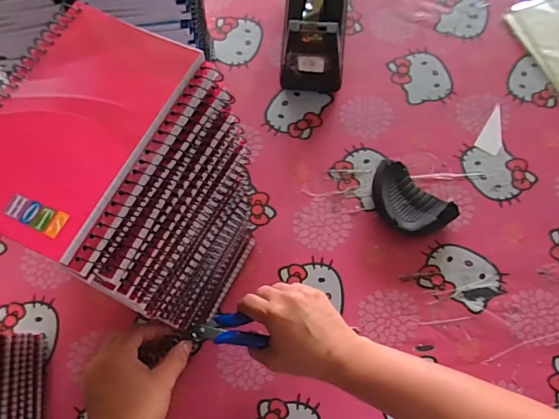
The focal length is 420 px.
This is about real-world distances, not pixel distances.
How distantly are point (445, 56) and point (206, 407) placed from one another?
53.7 cm

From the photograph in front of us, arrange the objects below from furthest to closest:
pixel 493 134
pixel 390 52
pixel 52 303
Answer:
pixel 390 52, pixel 493 134, pixel 52 303

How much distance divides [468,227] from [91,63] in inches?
16.57

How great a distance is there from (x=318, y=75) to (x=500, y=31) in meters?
0.278

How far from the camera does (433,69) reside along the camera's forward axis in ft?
1.932

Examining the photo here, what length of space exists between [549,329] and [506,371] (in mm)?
71

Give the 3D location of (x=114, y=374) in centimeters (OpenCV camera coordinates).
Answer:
(-13.1, 13.2, 32.3)

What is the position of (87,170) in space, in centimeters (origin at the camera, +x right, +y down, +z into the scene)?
(-9.4, -1.8, 21.5)

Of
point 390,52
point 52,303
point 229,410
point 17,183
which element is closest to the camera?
point 17,183

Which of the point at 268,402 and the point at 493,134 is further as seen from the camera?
the point at 493,134

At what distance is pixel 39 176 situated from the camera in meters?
0.214

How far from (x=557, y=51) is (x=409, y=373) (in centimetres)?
49.8

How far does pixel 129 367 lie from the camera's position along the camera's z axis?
32.9 centimetres

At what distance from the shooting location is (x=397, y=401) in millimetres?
333

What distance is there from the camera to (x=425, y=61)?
59.3cm

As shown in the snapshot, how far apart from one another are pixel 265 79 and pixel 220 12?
0.128m

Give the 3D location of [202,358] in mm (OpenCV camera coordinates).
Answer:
(-83, 163, 441)

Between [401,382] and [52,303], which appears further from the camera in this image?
[52,303]

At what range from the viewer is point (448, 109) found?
563 mm

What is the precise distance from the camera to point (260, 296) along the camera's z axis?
0.393 m

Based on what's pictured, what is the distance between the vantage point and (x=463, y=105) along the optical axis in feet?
1.853

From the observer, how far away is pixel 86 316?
468mm
